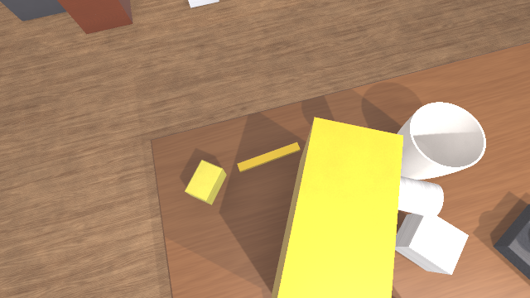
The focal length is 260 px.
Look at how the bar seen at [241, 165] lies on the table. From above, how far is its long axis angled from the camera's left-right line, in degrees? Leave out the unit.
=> 21
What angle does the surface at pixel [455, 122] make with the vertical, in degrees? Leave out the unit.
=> 3
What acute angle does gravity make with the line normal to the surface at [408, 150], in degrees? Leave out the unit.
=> 88
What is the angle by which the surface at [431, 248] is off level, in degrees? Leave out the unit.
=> 0
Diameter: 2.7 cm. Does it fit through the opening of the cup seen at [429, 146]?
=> yes
